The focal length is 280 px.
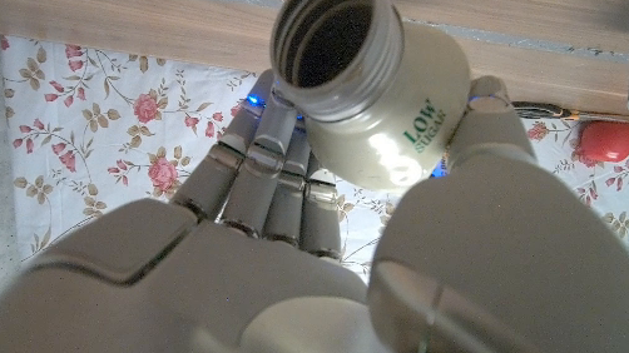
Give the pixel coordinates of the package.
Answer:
(371, 86)

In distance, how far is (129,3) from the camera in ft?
0.916

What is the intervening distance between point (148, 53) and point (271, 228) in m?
0.465

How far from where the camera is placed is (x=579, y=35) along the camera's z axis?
0.907 ft

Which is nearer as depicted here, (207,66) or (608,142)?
(207,66)

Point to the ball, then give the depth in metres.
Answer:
[607,142], 0.581 metres

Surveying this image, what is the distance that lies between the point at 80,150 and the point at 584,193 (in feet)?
3.283

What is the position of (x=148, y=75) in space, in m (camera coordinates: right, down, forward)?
(-0.308, -0.172, 0.481)

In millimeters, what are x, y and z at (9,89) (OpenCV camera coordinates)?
(-554, -146, 444)

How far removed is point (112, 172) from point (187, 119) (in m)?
0.173

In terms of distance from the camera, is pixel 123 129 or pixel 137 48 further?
pixel 123 129

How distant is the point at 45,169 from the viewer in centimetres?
47.0

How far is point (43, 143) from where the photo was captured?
46.4cm

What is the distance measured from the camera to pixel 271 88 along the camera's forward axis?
0.132 m

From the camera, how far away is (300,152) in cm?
12.8

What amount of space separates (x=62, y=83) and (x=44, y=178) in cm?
16.9

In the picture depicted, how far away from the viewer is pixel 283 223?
0.361ft

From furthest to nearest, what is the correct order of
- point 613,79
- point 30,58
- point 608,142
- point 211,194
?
1. point 608,142
2. point 30,58
3. point 613,79
4. point 211,194

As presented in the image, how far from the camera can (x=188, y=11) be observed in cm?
28.9
